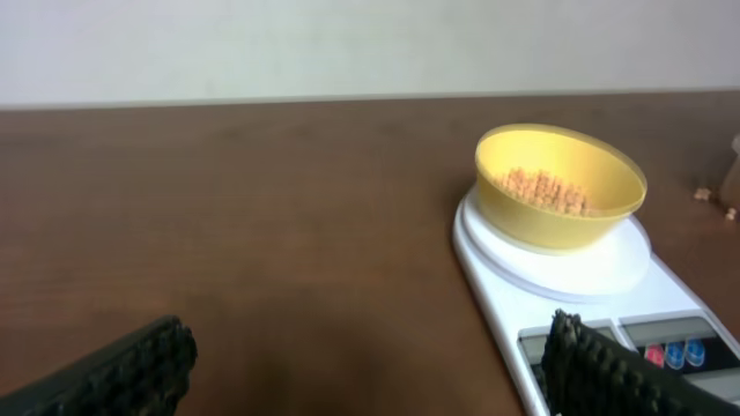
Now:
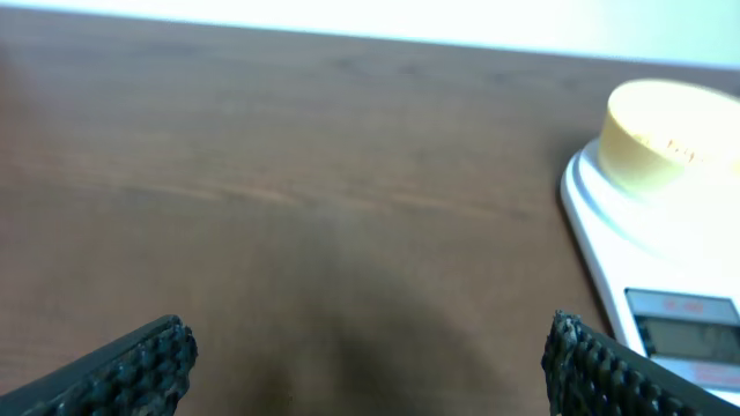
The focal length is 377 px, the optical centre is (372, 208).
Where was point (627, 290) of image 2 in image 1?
[521, 339]
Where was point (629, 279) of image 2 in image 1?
[522, 324]
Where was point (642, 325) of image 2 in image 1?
[538, 374]
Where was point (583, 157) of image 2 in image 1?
[467, 204]
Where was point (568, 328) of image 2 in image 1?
on the gripper
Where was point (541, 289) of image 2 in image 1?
[444, 349]
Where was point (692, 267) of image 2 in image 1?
[575, 300]
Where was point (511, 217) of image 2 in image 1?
[410, 275]
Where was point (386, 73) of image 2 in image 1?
[277, 135]
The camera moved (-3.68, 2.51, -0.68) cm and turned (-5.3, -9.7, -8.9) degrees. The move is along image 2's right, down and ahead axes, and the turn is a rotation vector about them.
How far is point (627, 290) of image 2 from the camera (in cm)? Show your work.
Match in image 1: (521, 339)
Lens distortion: small
Corrected for the turn = (521, 339) rotated by (5.3, 9.7, 8.9) degrees = (573, 337)
Disparity in x = 573 - 627 = -54 px
Pixels from centre = 573 - 372 = 201 px
Depth = (focal length * move right - pixels from centre * move ahead) / disparity = (377 * (-3.68) - 201 * (-0.68)) / (-54) = (-1387.36 - (-136.68)) / (-54) = -1250.68 / (-54) = 23.2 cm
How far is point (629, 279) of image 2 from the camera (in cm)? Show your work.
Match in image 1: (522, 324)
Lens distortion: small
Corrected for the turn = (522, 324) rotated by (5.3, 9.7, 8.9) degrees = (577, 323)
Disparity in x = 577 - 629 = -52 px
Pixels from centre = 577 - 372 = 205 px
Depth = (focal length * move right - pixels from centre * move ahead) / disparity = (377 * (-3.68) - 205 * (-0.68)) / (-52) = (-1387.36 - (-139.4)) / (-52) = -1247.96 / (-52) = 24.0 cm
